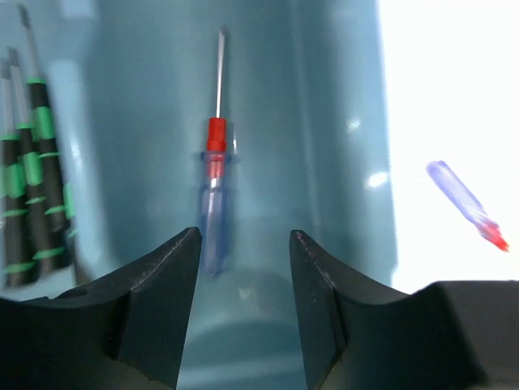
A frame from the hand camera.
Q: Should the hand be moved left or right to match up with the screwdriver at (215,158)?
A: left
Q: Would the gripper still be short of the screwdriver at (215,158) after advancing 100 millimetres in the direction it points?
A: no
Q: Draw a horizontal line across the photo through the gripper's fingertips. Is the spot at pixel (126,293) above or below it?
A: below
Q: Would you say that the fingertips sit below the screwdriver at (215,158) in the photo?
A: yes
